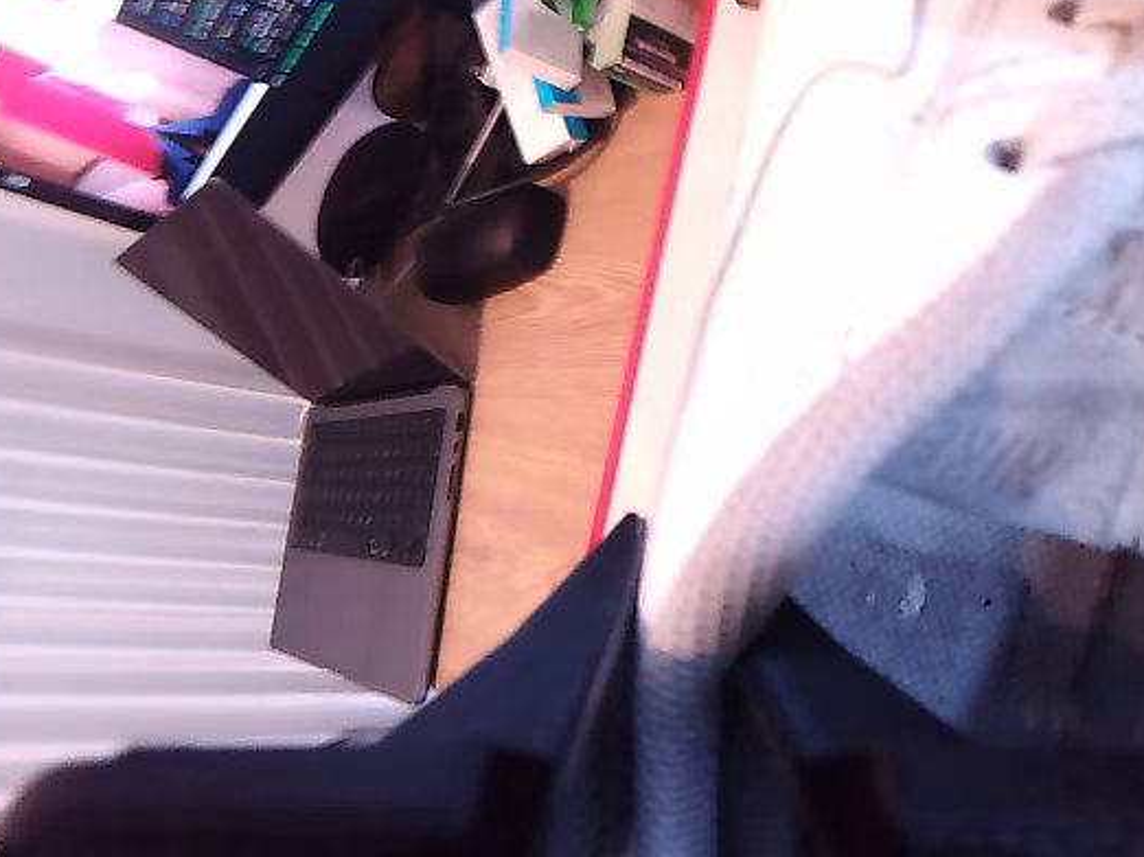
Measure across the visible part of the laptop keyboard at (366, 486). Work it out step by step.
Actual size ≈ 11.4 cm
Opposite edges: (357, 555), (377, 416)
Size in pixels = √((377 − 357)² + (555 − 416)²) = 140 px
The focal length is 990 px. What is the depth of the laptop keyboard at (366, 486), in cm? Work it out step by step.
Depth = focal length × actual size / size in pixels = 990 × 11.4 / 140 = 80.6 cm
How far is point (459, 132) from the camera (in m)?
0.798
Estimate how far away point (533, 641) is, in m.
0.095
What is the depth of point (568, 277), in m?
0.667
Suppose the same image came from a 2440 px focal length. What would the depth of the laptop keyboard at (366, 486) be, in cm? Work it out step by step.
Depth = focal length × actual size / size in pixels = 2440 × 11.4 / 140 = 198.7 cm
